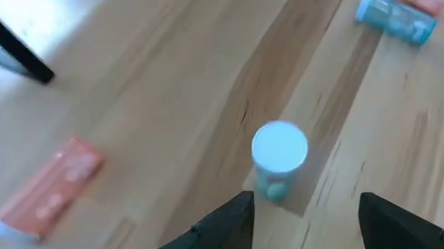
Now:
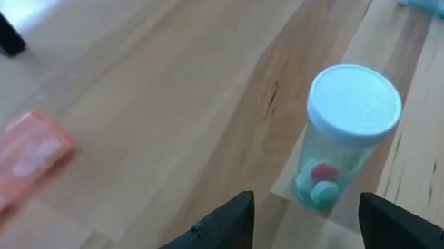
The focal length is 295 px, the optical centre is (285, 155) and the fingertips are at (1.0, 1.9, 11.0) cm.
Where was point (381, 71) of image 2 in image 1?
[332, 89]
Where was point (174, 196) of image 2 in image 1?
[175, 194]
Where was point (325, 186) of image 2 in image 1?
[276, 186]
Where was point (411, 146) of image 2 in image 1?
[348, 149]
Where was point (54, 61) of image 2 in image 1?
[78, 87]
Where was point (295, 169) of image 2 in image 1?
[256, 173]
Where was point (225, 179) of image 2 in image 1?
[210, 180]
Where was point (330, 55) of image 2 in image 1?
[292, 74]
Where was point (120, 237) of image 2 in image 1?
[140, 222]
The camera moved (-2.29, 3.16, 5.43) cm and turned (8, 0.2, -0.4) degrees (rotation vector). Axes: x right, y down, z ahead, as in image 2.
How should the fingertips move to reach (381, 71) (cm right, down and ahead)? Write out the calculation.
Same point in image 1: (332, 89)
Lens distortion: small
Without the rotation = (332, 89) rotated by (-8, -0.2, 0.4) degrees = (330, 132)
Parallax in y = 132 − 71 = 61 px
Pixels from centre = 132 − 155 = -23 px
Depth = (focal length × move down − pixels from centre × move ahead) / parallax = (295 × 3.16 − (-23) × 5.43) / 61 = (932.2 − (-124.89)) / 61 = 1057.09 / 61 = 17.3 cm
Right of the camera = (x − centre x) × depth / focal length = (381 − 285) × 17.3 / 295 = 5.6 cm
Down from the camera = (y − centre y) × depth / focal length = (71 − 155) × 17.3 / 295 = -4.9 cm
From the fingertips = (right, down, depth) − fingertips = (5.6, -4.9, 17.3) − (1.0, 1.9, 11.0) = (4.6, -6.8, 6.3) cm
Between the fingers? no
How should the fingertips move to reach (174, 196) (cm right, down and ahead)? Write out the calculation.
Same point in image 1: (175, 194)
Lens distortion: small
Without the rotation = (175, 194) rotated by (-8, -0.2, 0.4) degrees = (170, 236)
Parallax in y = 236 − 196 = 40 px
Pixels from centre = 236 − 155 = 81 px
Depth = (focal length × move down − pixels from centre × move ahead) / parallax = (295 × 3.16 − 81 × 5.43) / 40 = (932.2 − 439.83) / 40 = 492.37 / 40 = 12.3 cm
Right of the camera = (x − centre x) × depth / focal length = (174 − 285) × 12.3 / 295 = -4.6 cm
Down from the camera = (y − centre y) × depth / focal length = (196 − 155) × 12.3 / 295 = 1.7 cm
From the fingertips = (right, down, depth) − fingertips = (-4.6, 1.7, 12.3) − (1.0, 1.9, 11.0) = (-5.6, -0.2, 1.3) cm
Between the fingers? no
